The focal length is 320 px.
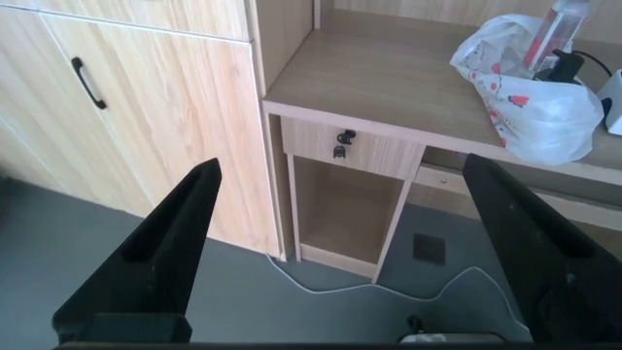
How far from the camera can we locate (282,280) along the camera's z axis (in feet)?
3.514

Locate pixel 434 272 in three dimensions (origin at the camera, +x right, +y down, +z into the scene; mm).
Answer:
(423, 303, 1078)

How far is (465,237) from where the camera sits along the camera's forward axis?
115.1cm

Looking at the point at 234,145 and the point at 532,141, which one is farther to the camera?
the point at 234,145

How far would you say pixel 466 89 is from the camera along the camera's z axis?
0.635 m

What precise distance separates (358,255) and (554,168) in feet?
1.964

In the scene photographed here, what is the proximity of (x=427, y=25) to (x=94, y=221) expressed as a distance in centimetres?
132.2

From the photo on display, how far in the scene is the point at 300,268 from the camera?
1093mm

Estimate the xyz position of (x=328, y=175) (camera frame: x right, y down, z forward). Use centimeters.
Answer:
(6.9, -2.8, 117.8)

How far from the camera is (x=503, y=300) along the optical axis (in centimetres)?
102.2

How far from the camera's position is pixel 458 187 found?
63.7cm

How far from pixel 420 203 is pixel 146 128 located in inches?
38.28

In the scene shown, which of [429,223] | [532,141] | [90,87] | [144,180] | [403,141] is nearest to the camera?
[532,141]

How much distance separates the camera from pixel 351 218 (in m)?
1.081

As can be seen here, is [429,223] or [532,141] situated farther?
[429,223]

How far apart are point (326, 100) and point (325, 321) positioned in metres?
0.706

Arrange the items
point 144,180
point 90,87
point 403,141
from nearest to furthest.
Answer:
point 403,141, point 90,87, point 144,180

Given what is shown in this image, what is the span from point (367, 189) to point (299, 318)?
49.3cm

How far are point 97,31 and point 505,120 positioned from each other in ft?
2.444

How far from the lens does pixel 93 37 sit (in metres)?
0.597

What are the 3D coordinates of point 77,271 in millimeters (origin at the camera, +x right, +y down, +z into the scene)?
(-811, 306, 1098)

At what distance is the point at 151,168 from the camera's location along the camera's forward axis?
2.845ft

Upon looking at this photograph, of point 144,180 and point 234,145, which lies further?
point 144,180
